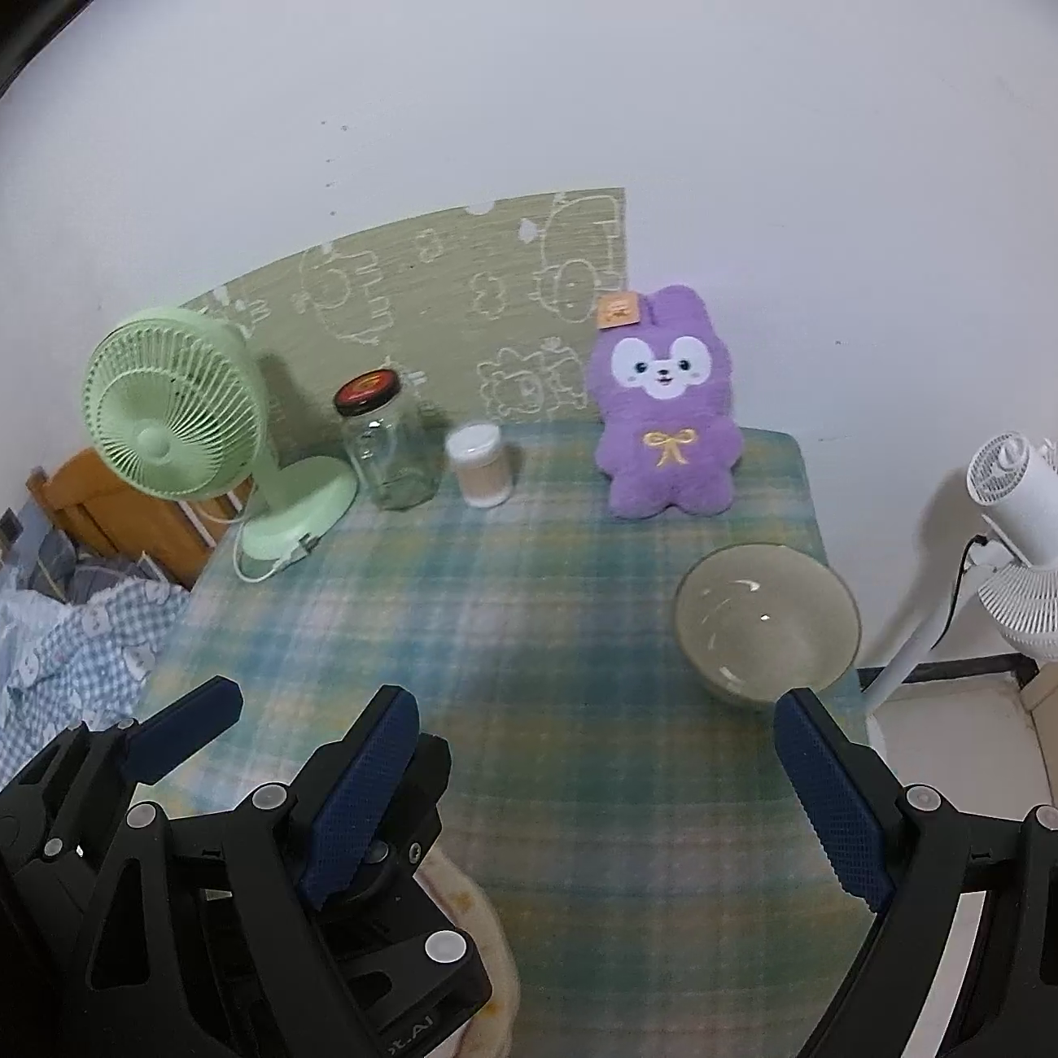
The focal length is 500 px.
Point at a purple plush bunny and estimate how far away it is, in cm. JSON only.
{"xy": [659, 373], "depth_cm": 42.2}
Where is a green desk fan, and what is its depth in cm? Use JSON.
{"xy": [212, 427], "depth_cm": 33.4}
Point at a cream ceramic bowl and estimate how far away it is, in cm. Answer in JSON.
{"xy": [767, 622], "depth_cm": 34.8}
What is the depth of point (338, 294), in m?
0.458
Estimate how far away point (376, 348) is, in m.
0.514
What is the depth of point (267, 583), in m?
0.468
